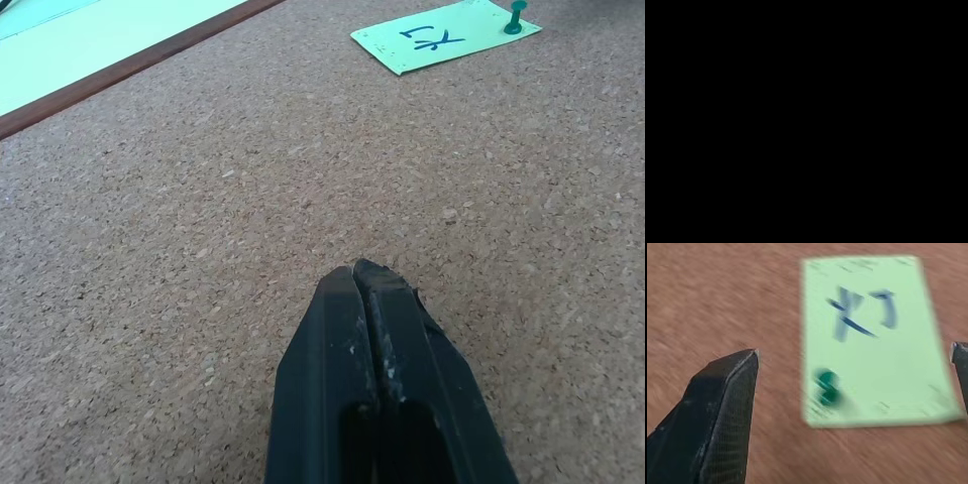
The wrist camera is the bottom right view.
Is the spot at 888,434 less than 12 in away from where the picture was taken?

yes

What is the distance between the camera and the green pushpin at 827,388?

about 5.4 in

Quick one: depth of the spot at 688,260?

about 6.8 in

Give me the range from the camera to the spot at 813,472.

about 5.1 in

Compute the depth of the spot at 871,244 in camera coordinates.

about 7.0 in

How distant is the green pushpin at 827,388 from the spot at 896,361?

about 1.1 in

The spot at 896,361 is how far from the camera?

about 5.8 in

